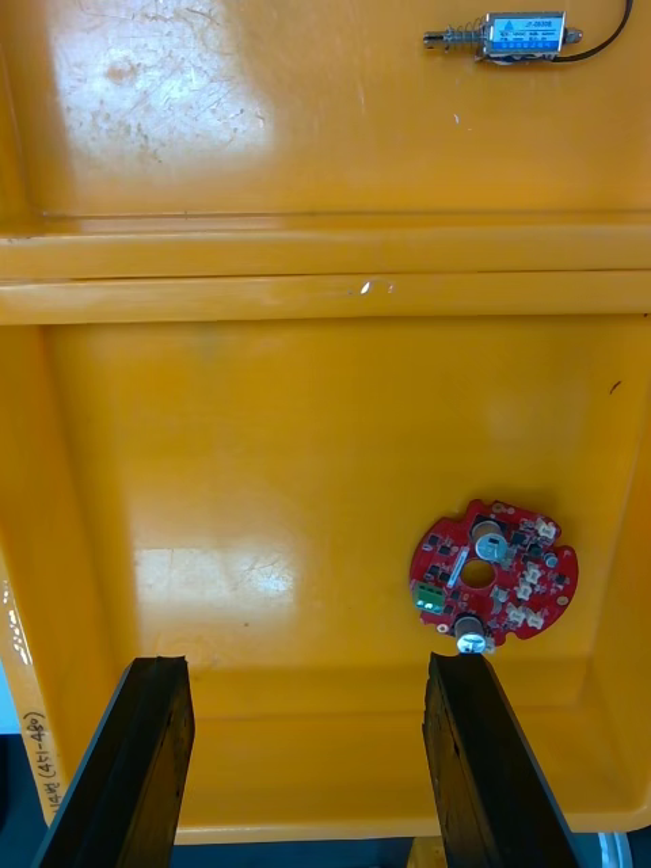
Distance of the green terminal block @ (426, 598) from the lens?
30.0 cm

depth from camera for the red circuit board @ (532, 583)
29.2 cm

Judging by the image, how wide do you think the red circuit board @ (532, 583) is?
9.1 cm

